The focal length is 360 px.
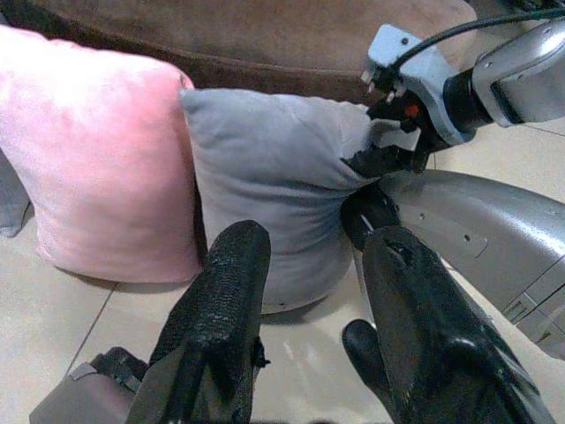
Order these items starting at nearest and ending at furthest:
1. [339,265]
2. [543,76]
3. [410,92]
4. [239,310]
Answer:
[239,310] < [543,76] < [410,92] < [339,265]

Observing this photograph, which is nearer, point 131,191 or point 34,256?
point 131,191

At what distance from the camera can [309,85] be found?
450 millimetres

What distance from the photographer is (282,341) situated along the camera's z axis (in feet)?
2.055

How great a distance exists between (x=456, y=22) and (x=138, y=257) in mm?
574

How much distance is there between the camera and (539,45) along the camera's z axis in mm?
231

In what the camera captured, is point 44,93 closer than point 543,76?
No

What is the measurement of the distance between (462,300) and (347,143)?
0.994 feet

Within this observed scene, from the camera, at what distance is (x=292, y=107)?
33.9 centimetres

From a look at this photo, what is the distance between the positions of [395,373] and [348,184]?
1.025 feet

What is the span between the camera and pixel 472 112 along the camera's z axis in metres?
0.275

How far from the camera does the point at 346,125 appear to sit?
1.154ft

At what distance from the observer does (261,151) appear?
36.1 centimetres

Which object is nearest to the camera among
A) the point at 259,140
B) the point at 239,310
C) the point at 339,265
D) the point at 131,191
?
the point at 239,310

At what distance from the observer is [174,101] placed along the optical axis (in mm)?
371

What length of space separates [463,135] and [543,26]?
0.087 metres

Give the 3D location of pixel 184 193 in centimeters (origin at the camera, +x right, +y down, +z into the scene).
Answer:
(-12.9, -2.3, 46.1)

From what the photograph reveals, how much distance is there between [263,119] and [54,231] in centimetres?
36.6

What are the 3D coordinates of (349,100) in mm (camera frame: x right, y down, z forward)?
(85, -148, 477)

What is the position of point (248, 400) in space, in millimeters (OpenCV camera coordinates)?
(-7, 36, 67)

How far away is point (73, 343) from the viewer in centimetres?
57.8

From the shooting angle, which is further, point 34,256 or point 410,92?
point 34,256

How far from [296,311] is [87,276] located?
0.381 metres
